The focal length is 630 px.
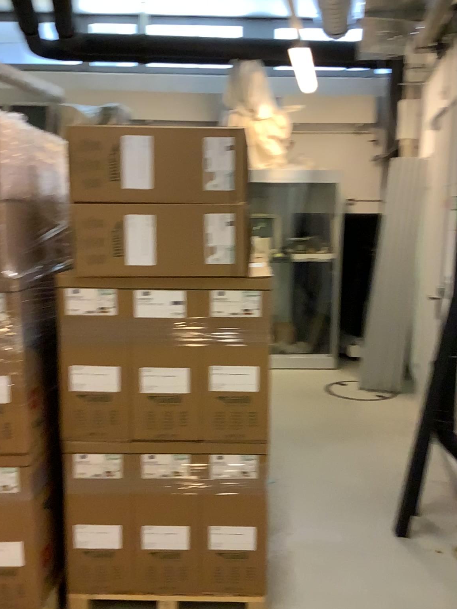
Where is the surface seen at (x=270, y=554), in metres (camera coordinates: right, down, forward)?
(0.19, 1.17, 2.91)

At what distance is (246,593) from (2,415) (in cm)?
116

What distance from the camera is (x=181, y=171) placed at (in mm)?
2195

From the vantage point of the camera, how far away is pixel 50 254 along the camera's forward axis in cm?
235

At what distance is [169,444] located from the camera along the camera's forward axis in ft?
7.71

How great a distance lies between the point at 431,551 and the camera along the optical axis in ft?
9.66

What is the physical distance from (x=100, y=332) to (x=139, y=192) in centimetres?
52

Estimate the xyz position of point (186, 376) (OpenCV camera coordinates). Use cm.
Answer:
(-15, 26, 231)

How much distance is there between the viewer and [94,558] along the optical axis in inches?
96.2

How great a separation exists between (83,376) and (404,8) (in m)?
3.42

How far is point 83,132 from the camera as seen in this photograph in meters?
2.20

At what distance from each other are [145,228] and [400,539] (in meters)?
1.98

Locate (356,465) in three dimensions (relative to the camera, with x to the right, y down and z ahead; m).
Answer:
(0.80, 1.01, 3.93)

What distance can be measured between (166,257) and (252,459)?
32.2 inches

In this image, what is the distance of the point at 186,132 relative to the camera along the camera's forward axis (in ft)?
7.16

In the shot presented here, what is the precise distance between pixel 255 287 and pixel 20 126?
1.01 metres

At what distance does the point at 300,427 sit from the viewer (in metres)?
4.65

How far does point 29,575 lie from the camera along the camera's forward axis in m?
2.34
